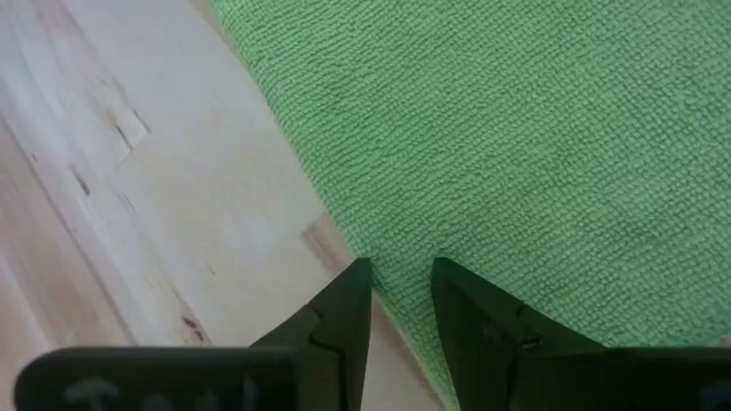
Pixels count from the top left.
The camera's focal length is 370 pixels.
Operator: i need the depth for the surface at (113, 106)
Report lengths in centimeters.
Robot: 14.7
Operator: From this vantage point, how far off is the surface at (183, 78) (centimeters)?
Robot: 14.0
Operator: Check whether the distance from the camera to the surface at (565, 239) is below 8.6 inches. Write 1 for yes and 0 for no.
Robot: 1
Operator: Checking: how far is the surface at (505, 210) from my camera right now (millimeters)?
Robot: 103
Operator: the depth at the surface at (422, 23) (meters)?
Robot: 0.111
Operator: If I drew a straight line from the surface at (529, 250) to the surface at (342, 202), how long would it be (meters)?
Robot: 0.055
